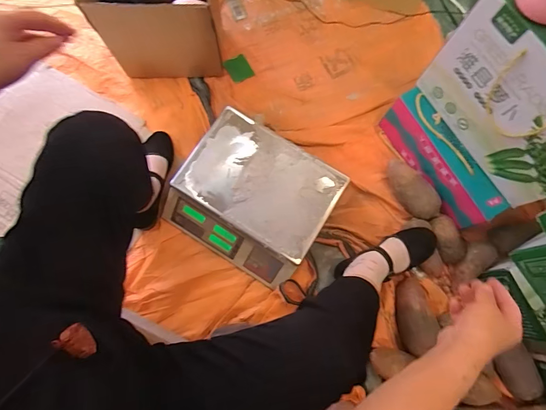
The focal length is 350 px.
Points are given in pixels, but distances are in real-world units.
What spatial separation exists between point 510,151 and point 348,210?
1.163 ft

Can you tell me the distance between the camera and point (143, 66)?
88.5cm

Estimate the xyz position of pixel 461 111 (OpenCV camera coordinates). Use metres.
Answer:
(0.400, -0.198, 0.731)

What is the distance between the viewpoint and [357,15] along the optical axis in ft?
3.33

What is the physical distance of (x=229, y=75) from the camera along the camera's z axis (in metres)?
0.94

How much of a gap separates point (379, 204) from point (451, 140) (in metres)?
0.22

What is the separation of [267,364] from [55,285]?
12.32 inches

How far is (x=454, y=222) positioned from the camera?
0.82m

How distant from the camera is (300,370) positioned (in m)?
0.42

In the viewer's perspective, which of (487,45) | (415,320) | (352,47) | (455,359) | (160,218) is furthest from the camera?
(352,47)

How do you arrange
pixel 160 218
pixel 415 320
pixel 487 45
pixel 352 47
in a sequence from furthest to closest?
pixel 352 47, pixel 160 218, pixel 415 320, pixel 487 45

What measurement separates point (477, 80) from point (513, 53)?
3.69 inches

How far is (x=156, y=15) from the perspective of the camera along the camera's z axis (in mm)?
720

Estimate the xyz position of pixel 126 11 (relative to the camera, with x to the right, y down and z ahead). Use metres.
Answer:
(-0.301, -0.397, 0.709)

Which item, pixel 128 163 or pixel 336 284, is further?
pixel 336 284

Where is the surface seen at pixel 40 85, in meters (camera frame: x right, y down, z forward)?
(-0.623, -0.321, 0.925)

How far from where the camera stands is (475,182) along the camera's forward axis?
75.3 centimetres

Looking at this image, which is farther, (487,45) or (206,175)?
(206,175)

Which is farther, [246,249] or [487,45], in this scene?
[246,249]

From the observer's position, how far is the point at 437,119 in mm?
783

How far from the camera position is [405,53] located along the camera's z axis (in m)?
0.97

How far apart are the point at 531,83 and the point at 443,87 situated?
0.604 feet

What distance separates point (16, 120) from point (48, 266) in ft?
2.08
